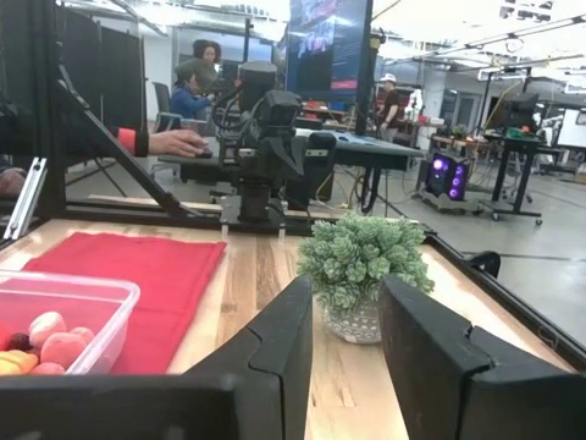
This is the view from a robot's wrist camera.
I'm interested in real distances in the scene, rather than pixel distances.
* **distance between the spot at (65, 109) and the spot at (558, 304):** 289.7 cm.
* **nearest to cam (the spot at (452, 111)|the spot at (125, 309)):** The spot at (125, 309).
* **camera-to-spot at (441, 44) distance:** 501.7 cm.
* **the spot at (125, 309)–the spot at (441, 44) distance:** 562.1 cm.
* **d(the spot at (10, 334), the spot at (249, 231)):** 44.8 cm.
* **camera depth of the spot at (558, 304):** 250.4 cm.
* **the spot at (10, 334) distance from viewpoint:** 34.1 cm.
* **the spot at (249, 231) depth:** 75.4 cm.
